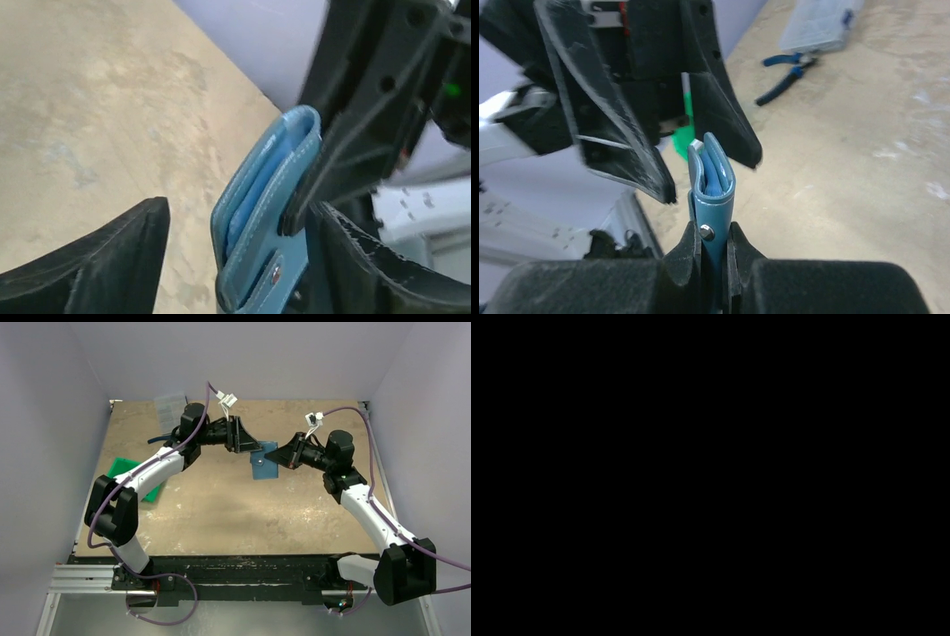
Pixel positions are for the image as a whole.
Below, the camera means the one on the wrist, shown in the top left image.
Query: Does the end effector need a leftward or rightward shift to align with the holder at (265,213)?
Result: right
